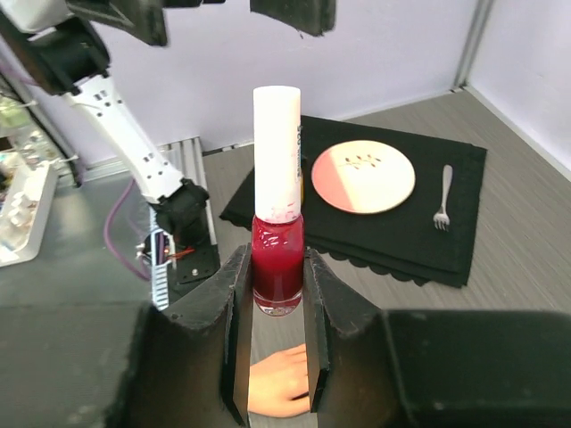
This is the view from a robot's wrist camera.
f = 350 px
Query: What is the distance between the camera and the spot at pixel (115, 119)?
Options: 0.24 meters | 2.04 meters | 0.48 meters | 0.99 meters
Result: 0.48 meters
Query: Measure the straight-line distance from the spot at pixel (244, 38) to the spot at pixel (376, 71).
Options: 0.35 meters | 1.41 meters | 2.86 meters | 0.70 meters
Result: 0.35 meters
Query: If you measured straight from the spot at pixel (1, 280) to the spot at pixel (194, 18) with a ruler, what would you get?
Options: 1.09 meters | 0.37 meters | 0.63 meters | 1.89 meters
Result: 0.63 meters
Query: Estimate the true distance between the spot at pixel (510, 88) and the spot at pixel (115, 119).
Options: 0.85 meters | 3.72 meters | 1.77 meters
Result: 0.85 meters
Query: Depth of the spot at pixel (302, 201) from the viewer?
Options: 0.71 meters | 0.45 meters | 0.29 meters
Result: 0.71 meters
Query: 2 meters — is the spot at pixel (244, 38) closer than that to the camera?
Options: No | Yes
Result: Yes
